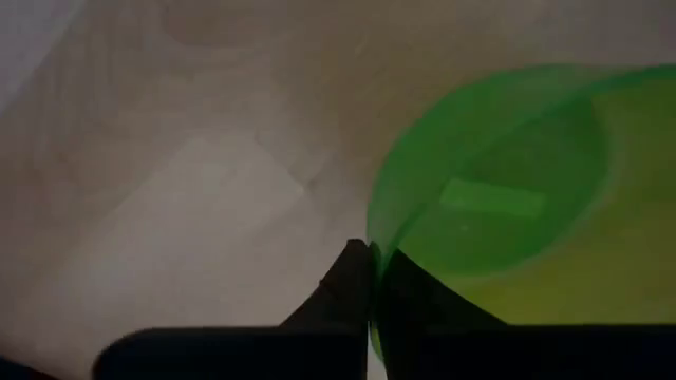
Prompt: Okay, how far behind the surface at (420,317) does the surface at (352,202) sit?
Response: Approx. 7.3 cm.

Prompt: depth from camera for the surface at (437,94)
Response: Approx. 11.2 cm.

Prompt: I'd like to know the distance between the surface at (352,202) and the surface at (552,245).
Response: Approx. 9.0 cm.

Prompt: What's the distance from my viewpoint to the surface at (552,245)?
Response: Approx. 14.6 cm.

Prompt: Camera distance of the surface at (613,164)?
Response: Approx. 13.0 cm.

